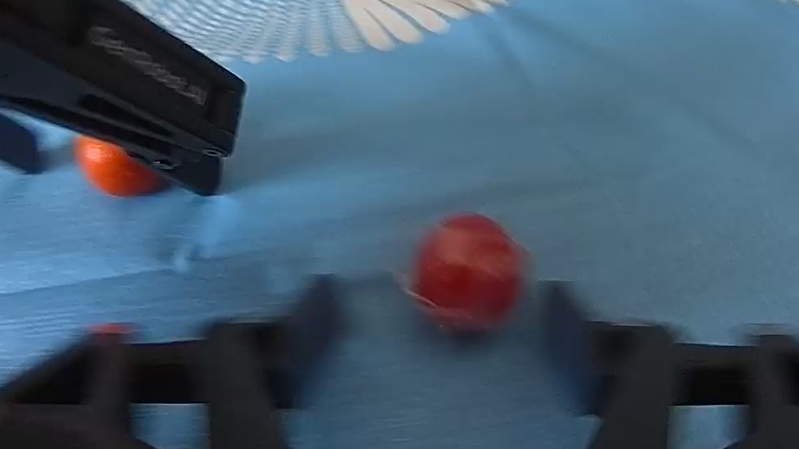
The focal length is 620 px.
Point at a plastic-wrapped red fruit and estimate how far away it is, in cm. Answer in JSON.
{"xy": [466, 282], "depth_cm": 13.8}
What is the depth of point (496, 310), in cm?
14.0
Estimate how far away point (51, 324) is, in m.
0.15
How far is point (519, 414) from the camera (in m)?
0.14
